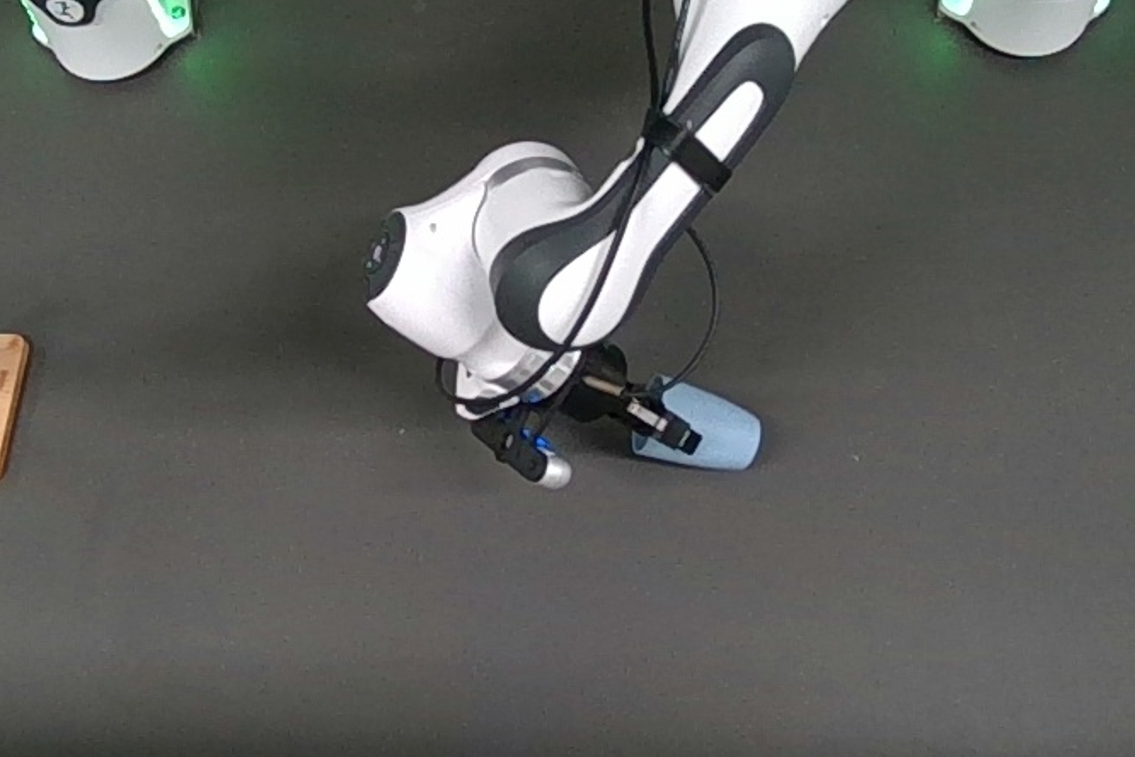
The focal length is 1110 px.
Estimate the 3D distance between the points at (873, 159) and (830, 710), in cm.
57.7
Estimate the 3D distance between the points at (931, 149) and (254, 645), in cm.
86.1
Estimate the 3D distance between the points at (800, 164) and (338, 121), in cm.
50.9
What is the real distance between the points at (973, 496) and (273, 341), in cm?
71.1
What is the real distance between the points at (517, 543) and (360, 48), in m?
0.598
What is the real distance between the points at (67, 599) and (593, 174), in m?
0.680
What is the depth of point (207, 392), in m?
1.129
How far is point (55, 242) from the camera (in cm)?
119.6
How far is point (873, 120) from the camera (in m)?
1.205
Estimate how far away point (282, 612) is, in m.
1.048
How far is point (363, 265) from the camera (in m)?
0.804
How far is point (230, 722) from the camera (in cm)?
101.5
